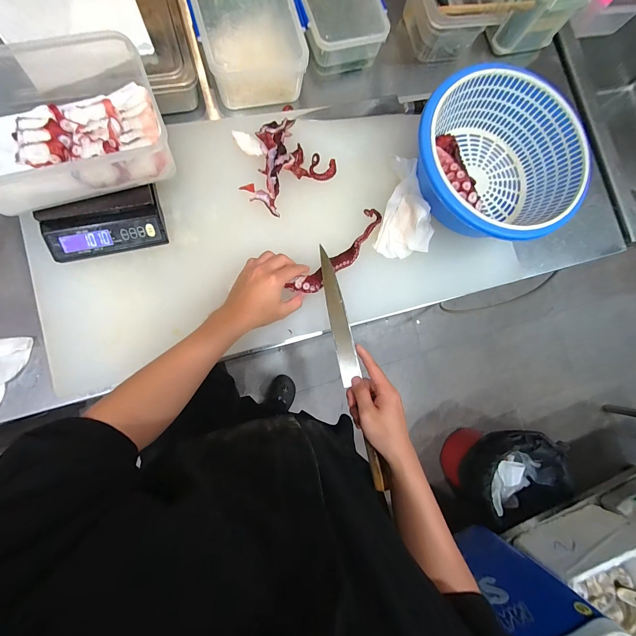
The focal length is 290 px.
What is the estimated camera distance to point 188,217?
0.464 m

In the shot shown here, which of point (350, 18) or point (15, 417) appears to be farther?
point (350, 18)

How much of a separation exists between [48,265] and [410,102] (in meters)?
0.657

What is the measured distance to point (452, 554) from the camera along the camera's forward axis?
0.336 metres

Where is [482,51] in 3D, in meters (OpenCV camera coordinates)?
(0.351, -0.570, 0.614)

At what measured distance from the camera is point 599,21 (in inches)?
24.97

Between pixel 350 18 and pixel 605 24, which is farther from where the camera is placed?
pixel 605 24

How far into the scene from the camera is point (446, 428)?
1.411m

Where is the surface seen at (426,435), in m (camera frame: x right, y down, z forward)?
(0.535, 0.580, 1.421)

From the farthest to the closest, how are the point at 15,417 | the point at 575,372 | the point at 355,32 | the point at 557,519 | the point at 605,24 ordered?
the point at 575,372, the point at 557,519, the point at 605,24, the point at 355,32, the point at 15,417

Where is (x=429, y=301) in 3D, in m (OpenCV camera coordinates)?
(0.213, -0.032, 0.547)

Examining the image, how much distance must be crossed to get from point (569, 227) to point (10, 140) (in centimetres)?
95.6

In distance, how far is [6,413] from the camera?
0.423 m

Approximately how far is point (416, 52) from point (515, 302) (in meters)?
1.203

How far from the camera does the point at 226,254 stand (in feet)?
1.550

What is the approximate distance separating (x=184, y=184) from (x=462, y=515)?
1417mm

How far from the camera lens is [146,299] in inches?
17.49

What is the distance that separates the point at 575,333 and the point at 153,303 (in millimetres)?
2020

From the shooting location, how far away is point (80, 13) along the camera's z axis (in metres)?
0.428

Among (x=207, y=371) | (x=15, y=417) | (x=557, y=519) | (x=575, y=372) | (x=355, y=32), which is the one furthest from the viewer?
(x=575, y=372)

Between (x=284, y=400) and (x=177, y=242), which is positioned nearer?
(x=177, y=242)

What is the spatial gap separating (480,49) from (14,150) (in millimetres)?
859

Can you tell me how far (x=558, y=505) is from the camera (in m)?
1.061
